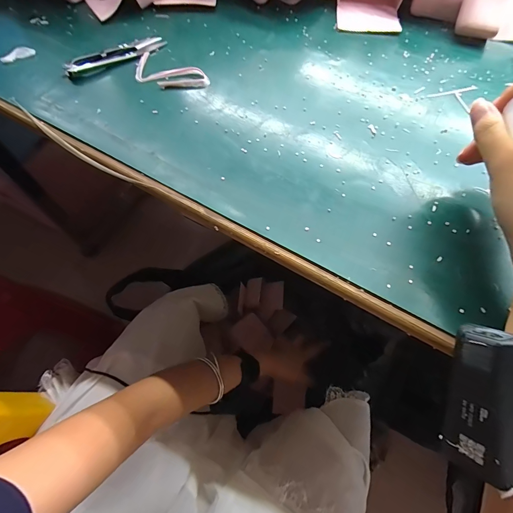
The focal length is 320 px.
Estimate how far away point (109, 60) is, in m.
0.307
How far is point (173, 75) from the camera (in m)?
0.306
